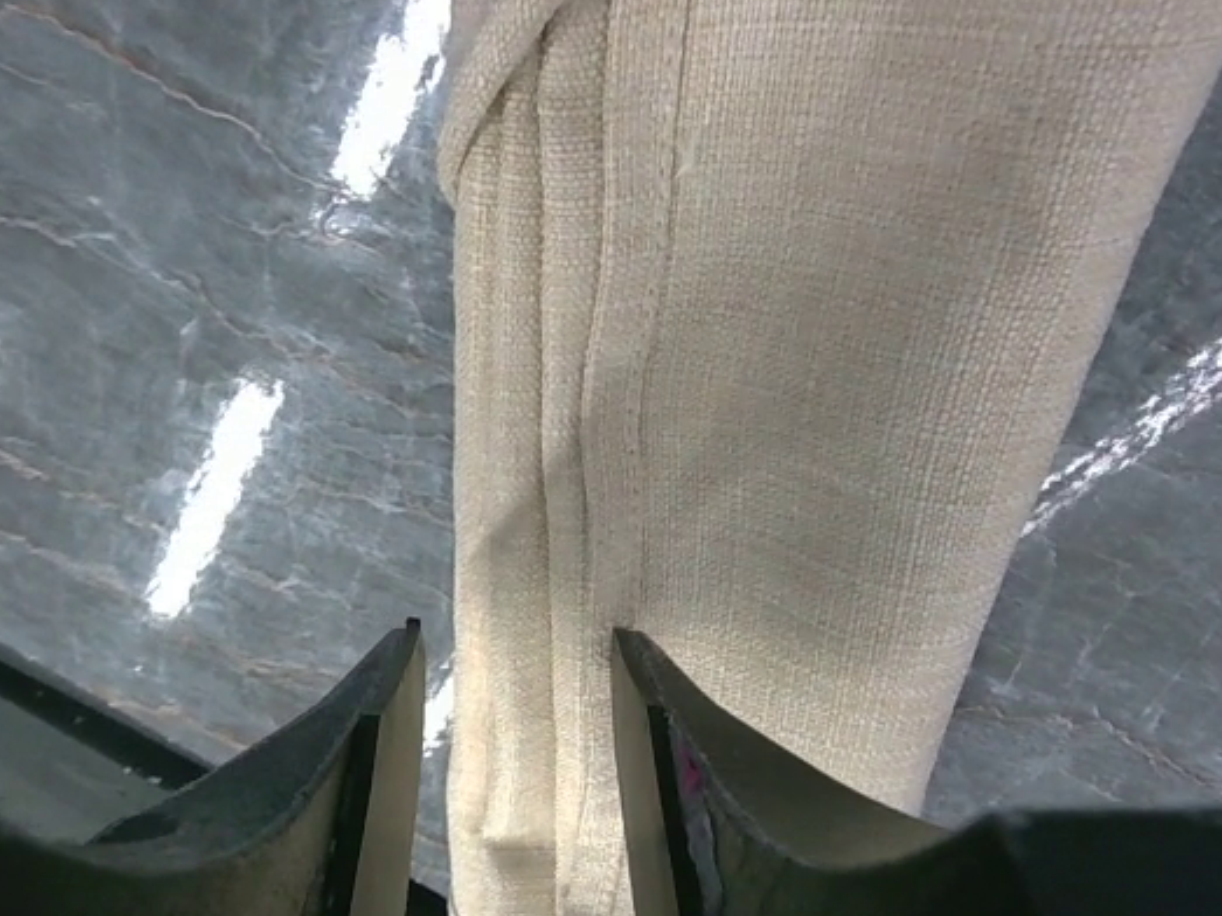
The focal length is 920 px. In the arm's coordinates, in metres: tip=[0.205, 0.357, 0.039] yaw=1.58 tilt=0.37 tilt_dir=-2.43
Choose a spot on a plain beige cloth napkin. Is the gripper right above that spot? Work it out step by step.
Plain beige cloth napkin: pixel (800, 216)
Where the gripper would land: (539, 589)
Offset right in the image ≈ 0.035 m
Offset up in the image ≈ 0.067 m
Image right, in the arm's axes = (cos(yaw), sin(yaw)) = (cos(1.58), sin(1.58)) = (-0.009, 1.000)
Image up, in the arm's axes = (-sin(yaw), cos(yaw)) = (-1.000, -0.009)
Move = offset right × image right + offset up × image up = 0.035 × (-0.009, 1.000) + 0.067 × (-1.000, -0.009) = (-0.067, 0.034) m
New position = tip + move = (0.205, 0.357) + (-0.067, 0.034) = (0.138, 0.391) m
Length of the move = √((-0.067)² + 0.034²) = 0.075 m
Lined up (within 0.02 m)? 0.075 ≥ 0.02, so no
